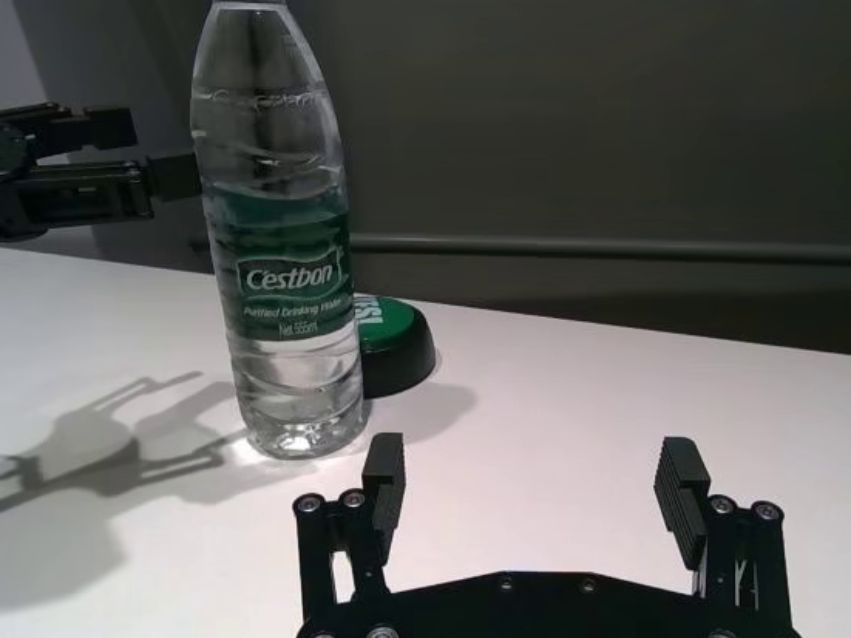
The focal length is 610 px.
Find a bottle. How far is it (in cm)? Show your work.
Position in the image: (266, 139)
Edges: (210, 237), (346, 215)
Apparent size = sqrt((346 - 210)^2 + (237 - 215)^2) = 138 px
Physical size ≈ 5.8 cm
Distance = focal length * physical size / apparent size = 610 * 5.8 / 138 = 25.6 cm
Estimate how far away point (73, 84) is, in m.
0.546
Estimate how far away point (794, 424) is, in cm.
33.5
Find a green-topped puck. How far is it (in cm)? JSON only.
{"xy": [393, 331], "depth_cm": 36.7}
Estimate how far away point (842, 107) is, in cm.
75.1
